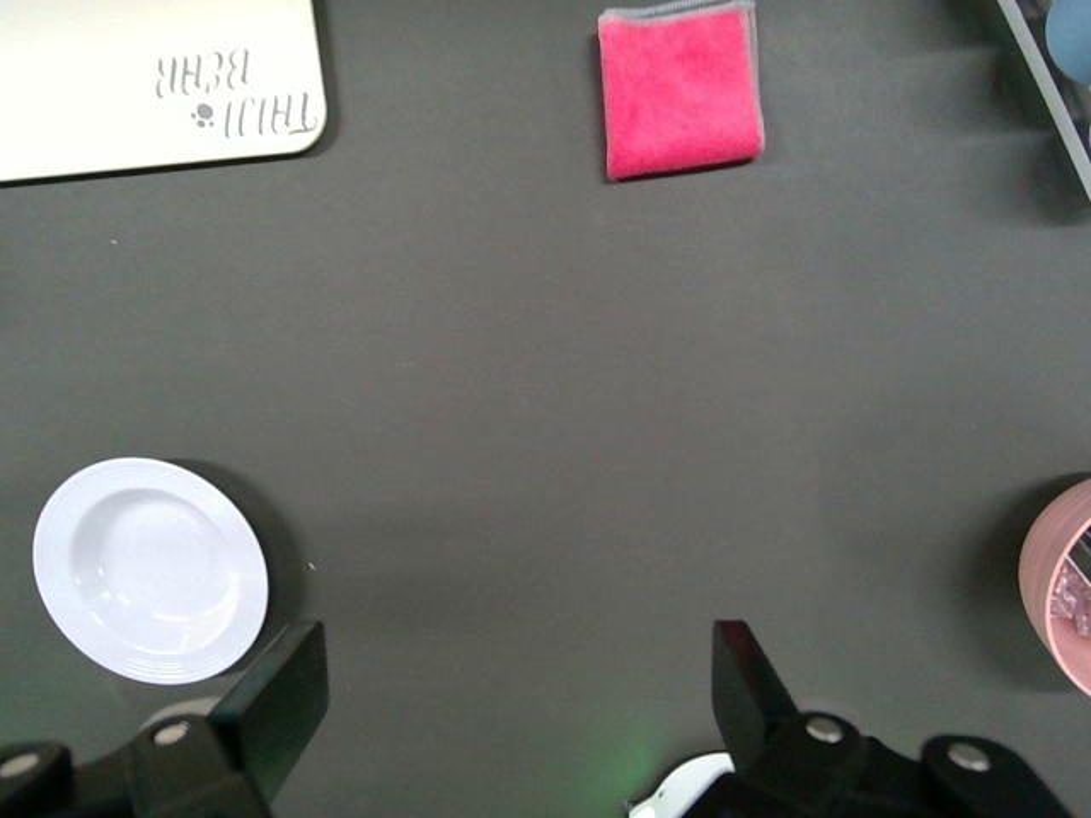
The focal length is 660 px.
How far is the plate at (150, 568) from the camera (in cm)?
59.4
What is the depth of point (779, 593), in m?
0.59
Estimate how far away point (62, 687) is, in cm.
67.0
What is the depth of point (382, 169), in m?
0.54
